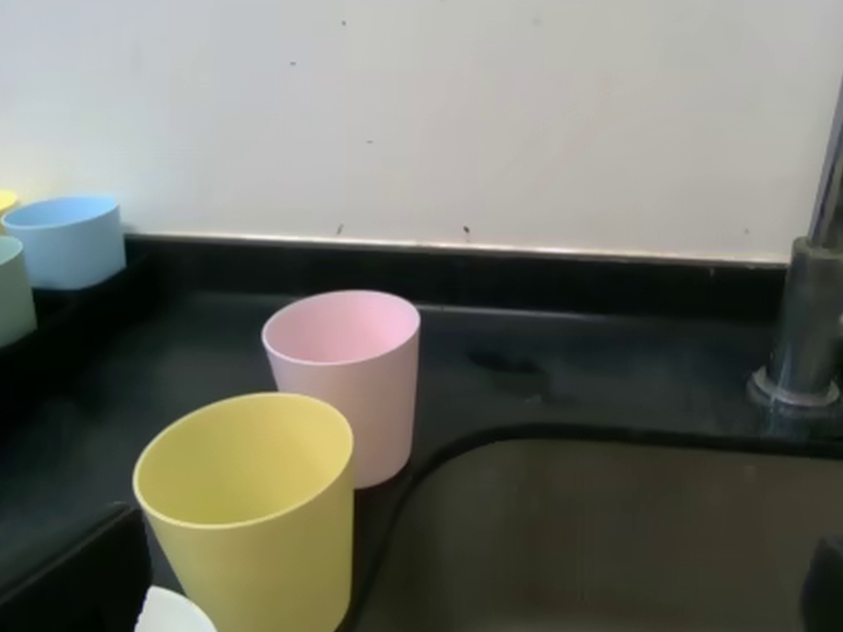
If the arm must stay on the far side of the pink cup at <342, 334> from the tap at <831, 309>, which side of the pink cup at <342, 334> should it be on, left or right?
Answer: left
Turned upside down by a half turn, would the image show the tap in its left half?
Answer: yes
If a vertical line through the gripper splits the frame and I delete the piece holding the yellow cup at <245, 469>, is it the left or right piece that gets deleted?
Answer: left
